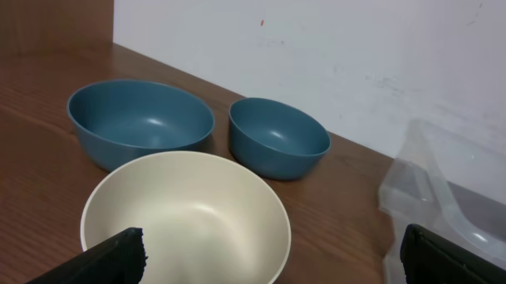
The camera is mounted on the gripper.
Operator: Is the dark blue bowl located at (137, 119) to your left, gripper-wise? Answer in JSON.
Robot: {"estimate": true}
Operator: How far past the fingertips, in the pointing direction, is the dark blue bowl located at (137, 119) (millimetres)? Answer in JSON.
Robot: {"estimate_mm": 306}
